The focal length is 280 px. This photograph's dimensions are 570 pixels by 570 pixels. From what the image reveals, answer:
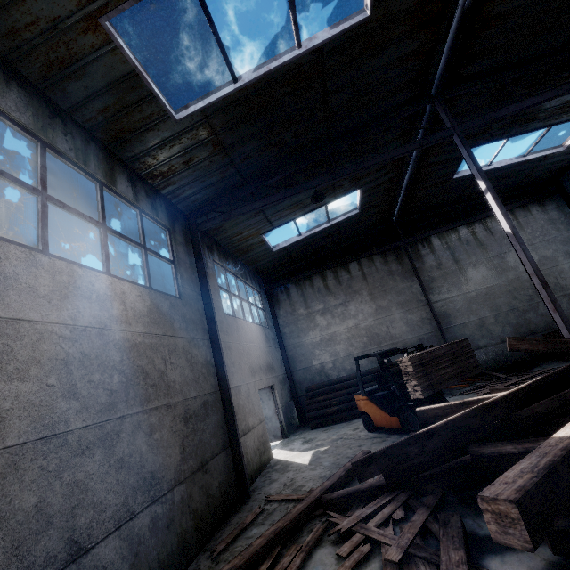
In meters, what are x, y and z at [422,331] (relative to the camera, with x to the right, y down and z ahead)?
(6.84, 2.33, 14.17)

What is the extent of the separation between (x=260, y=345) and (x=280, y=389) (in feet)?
7.97

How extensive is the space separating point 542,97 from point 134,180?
10.5 m

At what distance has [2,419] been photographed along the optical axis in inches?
113

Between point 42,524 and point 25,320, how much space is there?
85.2 inches

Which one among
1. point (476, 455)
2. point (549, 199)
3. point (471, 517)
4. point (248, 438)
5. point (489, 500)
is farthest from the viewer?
point (549, 199)

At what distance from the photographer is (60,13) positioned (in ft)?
13.3

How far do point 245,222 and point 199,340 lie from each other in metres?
5.07

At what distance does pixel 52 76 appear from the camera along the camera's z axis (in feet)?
15.3

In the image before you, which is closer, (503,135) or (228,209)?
(228,209)

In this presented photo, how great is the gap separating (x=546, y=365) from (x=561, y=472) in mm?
13149

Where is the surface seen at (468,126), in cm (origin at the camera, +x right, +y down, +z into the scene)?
(493, -426, 763)

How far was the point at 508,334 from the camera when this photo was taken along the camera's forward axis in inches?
525

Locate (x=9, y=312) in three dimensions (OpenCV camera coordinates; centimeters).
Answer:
(-313, 31, 324)

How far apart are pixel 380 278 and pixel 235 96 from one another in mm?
11620

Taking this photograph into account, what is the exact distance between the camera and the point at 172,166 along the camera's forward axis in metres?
7.13

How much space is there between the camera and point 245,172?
27.1ft

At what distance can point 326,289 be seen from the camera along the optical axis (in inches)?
620

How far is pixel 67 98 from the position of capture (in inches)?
198

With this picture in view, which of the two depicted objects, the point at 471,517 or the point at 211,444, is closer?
the point at 471,517

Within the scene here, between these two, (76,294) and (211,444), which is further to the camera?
(211,444)

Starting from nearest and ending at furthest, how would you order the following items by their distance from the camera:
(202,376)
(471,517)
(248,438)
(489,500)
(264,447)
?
1. (489,500)
2. (471,517)
3. (202,376)
4. (248,438)
5. (264,447)

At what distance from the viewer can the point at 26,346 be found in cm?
330
